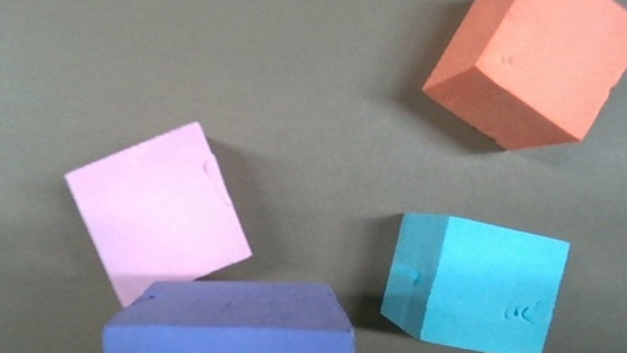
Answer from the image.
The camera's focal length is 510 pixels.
For a loop over y counting down from height-1 in top-left-origin pixel coordinates, which is reached first, the light blue block located at (471,283) or the pink block located at (154,204)?
the light blue block
Sweeping a vertical line from the image's left edge toward its right, would it reach the pink block located at (154,204) before the light blue block located at (471,283)?
yes
Someone behind the camera is looking at the orange block located at (536,56). Which way should they turn their head to see the pink block located at (154,204), right or left?
left
